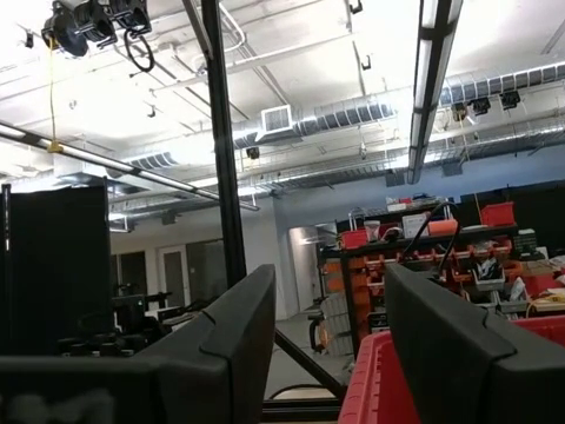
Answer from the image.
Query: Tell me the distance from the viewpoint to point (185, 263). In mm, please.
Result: 5514
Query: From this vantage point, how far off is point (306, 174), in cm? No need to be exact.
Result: 522
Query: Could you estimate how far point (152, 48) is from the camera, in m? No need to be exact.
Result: 3.16
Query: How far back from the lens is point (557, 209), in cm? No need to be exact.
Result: 415
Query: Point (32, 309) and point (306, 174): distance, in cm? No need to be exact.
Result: 371
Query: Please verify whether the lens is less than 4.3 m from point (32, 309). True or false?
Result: True
